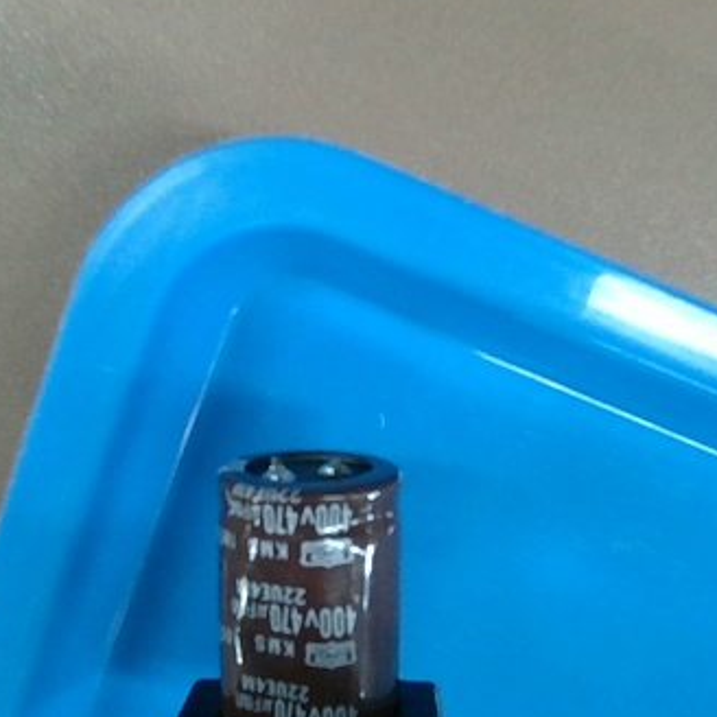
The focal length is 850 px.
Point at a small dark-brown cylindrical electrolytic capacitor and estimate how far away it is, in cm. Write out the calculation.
Location: (307, 516)
Edges: (221, 650), (396, 650)
Size in pixels = 396 - 221 = 175 px
True size ≈ 2.9 cm
Depth = focal length · true size / size in pixels = 850 · 2.9 / 175 = 14.1 cm
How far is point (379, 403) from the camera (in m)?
0.17
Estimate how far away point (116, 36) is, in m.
0.16
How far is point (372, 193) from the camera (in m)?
0.14
